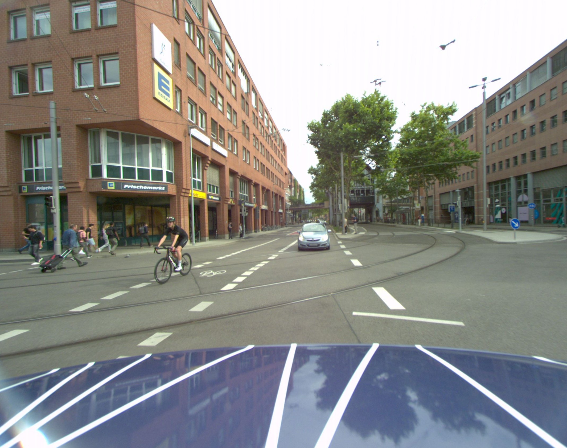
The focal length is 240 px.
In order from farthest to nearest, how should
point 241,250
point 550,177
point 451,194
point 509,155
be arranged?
1. point 451,194
2. point 509,155
3. point 550,177
4. point 241,250

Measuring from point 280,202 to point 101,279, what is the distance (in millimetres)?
46150

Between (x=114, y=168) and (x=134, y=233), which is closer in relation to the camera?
(x=114, y=168)

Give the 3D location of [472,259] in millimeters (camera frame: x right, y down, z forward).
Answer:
(7399, 1390, 9142)

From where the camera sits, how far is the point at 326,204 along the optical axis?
70.6 m

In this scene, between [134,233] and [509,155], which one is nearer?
[134,233]

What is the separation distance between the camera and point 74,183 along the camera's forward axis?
47.0 feet

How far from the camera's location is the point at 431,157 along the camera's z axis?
105 feet

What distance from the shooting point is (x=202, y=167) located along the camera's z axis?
2150 cm

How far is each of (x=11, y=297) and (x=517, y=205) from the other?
47.2 meters

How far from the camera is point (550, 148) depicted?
26.7 meters

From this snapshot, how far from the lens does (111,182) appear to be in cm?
1487

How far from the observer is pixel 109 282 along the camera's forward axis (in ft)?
25.3

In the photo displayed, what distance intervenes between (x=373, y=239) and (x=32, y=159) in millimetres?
23269

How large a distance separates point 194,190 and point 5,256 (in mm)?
11075

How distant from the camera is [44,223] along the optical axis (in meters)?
15.6

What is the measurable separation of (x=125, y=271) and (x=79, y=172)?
9027mm

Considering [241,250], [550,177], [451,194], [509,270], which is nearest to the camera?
[509,270]

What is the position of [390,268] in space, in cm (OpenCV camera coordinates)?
(367, 150, 811)

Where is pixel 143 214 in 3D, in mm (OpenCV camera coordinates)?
(-11087, -765, 19828)

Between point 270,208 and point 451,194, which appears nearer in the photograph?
point 270,208

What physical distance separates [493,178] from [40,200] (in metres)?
52.4

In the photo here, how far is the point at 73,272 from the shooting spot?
31.9ft
